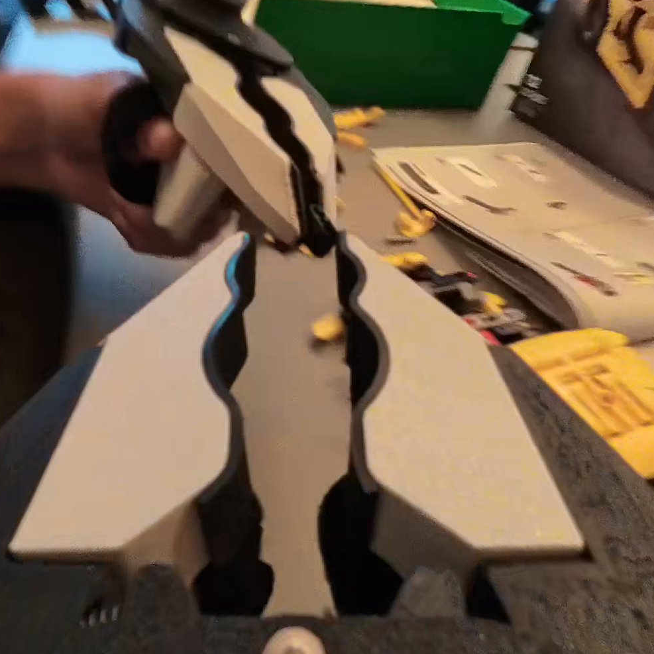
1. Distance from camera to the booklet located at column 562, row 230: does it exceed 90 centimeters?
no
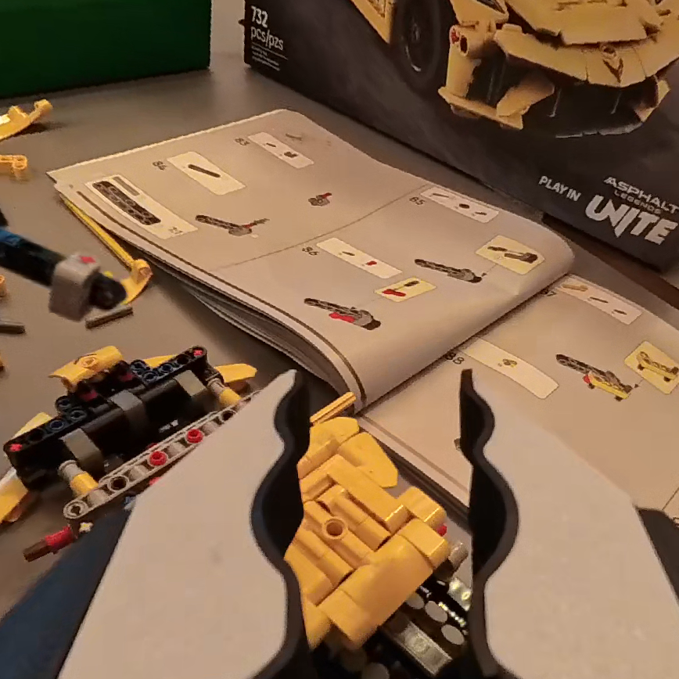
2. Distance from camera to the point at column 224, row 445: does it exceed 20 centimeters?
no
